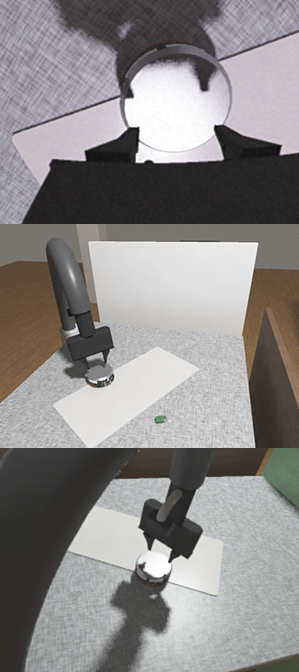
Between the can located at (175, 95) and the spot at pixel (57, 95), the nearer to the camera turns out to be the can located at (175, 95).
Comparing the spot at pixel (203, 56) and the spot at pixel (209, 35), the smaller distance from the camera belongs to the spot at pixel (203, 56).
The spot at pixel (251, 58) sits 20.8 cm from the camera.
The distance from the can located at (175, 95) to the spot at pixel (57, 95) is 10.4 cm.
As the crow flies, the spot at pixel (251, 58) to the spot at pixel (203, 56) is 6.5 cm.
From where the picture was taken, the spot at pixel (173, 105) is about 18.2 cm away.
